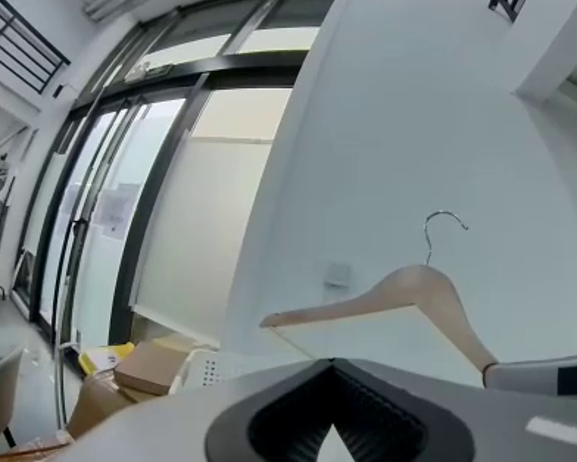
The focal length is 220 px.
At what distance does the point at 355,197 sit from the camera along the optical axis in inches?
31.65

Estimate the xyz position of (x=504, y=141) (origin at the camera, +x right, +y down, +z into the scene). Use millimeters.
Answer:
(971, -457, 712)

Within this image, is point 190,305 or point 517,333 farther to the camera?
point 190,305

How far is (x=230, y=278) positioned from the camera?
124.0 centimetres

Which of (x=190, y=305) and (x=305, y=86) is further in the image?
(x=190, y=305)

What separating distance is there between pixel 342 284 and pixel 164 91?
7.508 ft

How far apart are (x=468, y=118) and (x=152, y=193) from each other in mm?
1918

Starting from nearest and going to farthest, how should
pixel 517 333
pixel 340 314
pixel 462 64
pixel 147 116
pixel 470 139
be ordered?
pixel 340 314 → pixel 517 333 → pixel 470 139 → pixel 462 64 → pixel 147 116

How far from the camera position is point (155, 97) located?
187.9 centimetres

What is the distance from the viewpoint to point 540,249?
0.556 meters

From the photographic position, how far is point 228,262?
4.157ft

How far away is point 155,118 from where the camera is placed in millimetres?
1804

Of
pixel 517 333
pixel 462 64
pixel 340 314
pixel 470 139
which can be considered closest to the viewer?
pixel 340 314

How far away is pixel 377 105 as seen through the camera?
90.1cm

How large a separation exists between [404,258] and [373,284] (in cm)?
14.7

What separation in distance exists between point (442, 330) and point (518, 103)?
1481 millimetres

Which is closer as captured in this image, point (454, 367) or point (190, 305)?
point (454, 367)

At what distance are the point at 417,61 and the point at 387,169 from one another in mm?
775

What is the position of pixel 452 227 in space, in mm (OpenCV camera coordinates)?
(601, -26, 683)

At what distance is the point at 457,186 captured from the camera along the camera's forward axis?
0.718 m

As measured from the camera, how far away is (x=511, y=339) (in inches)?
19.83

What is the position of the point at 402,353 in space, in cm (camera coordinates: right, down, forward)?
(37.1, 41.4, 60.8)

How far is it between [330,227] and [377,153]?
36.6 centimetres
